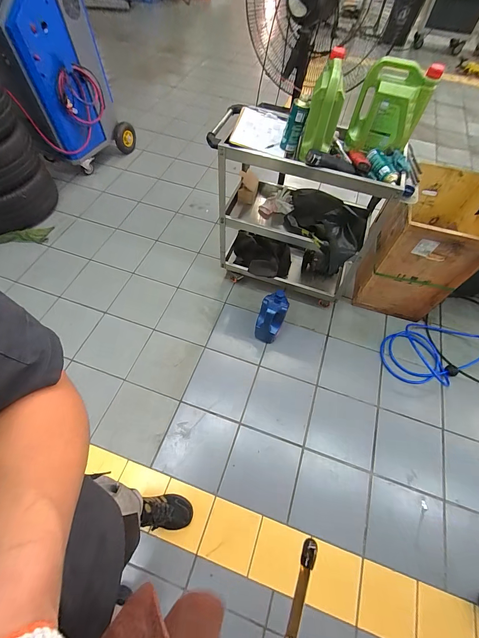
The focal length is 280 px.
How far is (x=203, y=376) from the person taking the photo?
4.939 feet

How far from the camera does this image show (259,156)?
1086 millimetres

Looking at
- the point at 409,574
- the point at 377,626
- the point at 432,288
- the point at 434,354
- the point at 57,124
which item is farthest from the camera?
the point at 57,124

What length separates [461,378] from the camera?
1657 millimetres

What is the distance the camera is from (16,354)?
0.765ft

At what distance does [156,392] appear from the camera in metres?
1.431

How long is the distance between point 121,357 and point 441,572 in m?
1.714

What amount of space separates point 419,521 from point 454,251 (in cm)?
121.4

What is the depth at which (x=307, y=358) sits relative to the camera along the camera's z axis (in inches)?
61.70

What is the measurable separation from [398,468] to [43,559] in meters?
1.589

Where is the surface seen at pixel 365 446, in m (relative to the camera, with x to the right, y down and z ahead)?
(0.613, 0.618, 1.379)

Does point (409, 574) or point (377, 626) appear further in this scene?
point (409, 574)

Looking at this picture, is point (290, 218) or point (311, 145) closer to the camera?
point (311, 145)

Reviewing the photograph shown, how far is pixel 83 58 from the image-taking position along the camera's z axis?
1933 mm

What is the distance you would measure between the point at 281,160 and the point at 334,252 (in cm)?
48.0

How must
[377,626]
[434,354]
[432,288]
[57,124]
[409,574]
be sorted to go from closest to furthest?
[377,626] → [409,574] → [432,288] → [434,354] → [57,124]

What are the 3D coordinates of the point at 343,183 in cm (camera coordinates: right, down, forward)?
(38.4, -50.2, 104.7)

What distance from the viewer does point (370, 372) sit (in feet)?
5.231

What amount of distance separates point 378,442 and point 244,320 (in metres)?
0.930

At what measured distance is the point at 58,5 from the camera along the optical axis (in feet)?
5.712

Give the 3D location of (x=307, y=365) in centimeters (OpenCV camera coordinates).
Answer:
(36.9, 25.3, 154.7)

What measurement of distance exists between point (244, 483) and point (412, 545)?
0.751m
